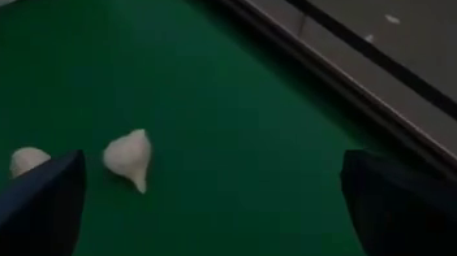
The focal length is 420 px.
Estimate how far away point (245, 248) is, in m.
0.266
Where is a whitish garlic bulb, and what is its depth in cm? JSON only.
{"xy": [128, 152], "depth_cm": 27.8}
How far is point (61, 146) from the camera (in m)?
0.307
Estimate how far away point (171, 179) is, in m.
0.294
